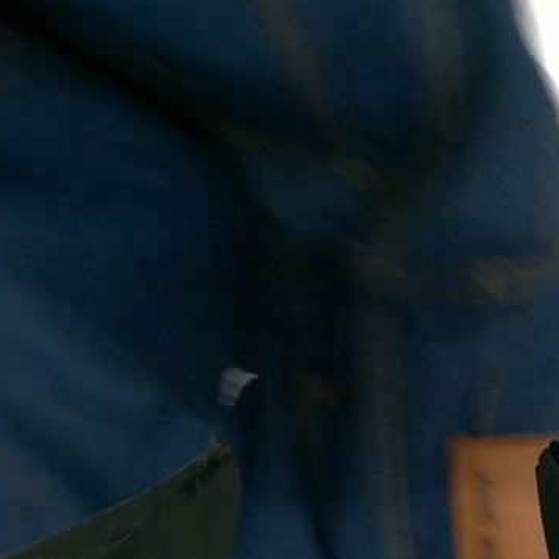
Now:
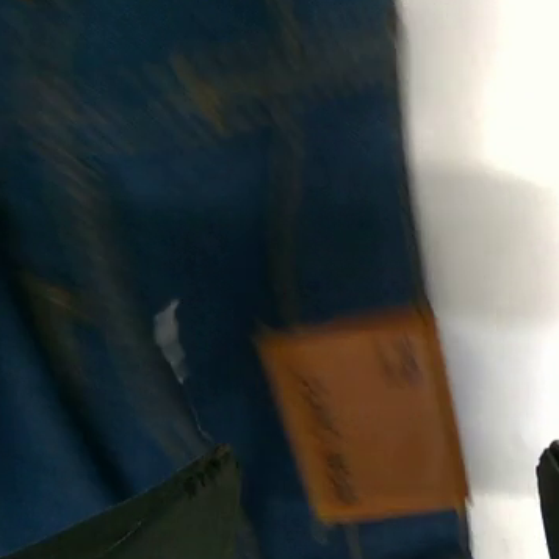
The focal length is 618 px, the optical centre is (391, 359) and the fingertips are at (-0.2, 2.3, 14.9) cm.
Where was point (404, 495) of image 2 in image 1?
out of view
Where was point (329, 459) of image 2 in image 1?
[485, 542]
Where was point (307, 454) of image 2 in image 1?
[467, 537]
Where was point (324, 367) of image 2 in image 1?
[497, 467]
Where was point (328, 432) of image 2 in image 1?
[488, 520]
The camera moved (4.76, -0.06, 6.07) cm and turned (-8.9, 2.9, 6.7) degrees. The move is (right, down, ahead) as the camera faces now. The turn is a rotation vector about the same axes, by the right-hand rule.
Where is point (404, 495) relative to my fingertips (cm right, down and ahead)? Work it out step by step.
Same point in image 1: out of view, so can't triangulate
Depth ≈ 18.4 cm
Right of the camera = (x − centre x) × depth / focal length = (404 − 391) × 18.4 / 618 = 0.4 cm
Down from the camera = (y − centre y) × depth / focal length = (495 − 359) × 18.4 / 618 = 4.0 cm
From the fingertips = (right, down, depth) − fingertips = (0.4, 4.0, 18.4) − (-0.2, 2.3, 14.9) = (0.6, 1.7, 3.5) cm
Would the fingertips close on that exact spot? no
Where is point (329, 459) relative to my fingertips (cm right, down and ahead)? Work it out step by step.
Same point in image 1: (485, 542)
Lens distortion: small
Corrected for the turn = (485, 542) rotated by (8.9, -2.9, -6.7) degrees = (465, 431)
Shift in x = 465 − 329 = 136 px
Pixels from centre = 465 − 391 = 74 px
Depth = (focal length × move right − pixels from centre × move ahead) / shift = (618 × 4.76 − 74 × 6.07) / 136 = (2941.68 − 449.18) / 136 = 2492.5 / 136 = 18.3 cm
Right of the camera = (x − centre x) × depth / focal length = (329 − 391) × 18.3 / 618 = -1.8 cm
Down from the camera = (y − centre y) × depth / focal length = (459 − 359) × 18.3 / 618 = 3.0 cm
From the fingertips = (right, down, depth) − fingertips = (-1.8, 3.0, 18.3) − (-0.2, 2.3, 14.9) = (-1.6, 0.7, 3.4) cm
Would the fingertips close on that exact spot? no
